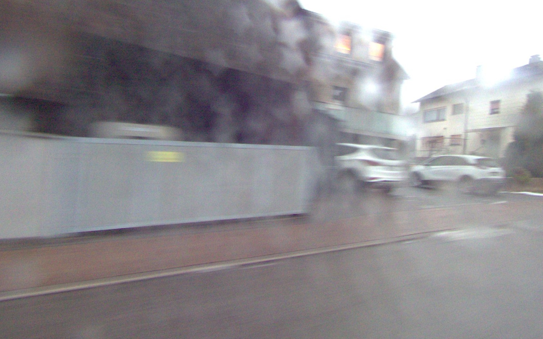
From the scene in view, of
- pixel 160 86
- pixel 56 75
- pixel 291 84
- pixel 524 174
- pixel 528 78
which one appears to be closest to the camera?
pixel 56 75

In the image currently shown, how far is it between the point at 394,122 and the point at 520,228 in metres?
10.9

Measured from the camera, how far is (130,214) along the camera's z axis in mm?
6346

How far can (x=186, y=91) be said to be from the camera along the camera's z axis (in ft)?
39.4

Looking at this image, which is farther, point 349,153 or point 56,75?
point 349,153

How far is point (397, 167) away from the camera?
11430 mm

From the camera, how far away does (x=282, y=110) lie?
30.5 ft

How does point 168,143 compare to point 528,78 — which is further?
point 528,78

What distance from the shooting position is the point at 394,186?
11488 millimetres

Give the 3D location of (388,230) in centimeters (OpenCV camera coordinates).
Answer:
(245, 123, 713)

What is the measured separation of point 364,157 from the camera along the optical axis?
441 inches

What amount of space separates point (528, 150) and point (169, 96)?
17.3 m

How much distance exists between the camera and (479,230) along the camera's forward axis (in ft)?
24.7

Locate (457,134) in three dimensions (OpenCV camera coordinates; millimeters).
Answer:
(16329, -2919, 29854)

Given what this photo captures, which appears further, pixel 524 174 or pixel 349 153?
pixel 524 174

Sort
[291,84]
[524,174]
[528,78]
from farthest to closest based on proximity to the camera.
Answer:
[528,78] → [524,174] → [291,84]

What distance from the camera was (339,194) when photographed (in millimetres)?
10723

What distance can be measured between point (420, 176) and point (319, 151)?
861 cm

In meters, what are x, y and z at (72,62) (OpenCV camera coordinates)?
(-3.50, -1.81, 5.88)

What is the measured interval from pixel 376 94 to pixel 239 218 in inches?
581

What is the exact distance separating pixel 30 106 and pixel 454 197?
13.7m

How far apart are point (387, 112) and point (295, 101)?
502 inches

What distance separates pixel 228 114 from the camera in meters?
13.0
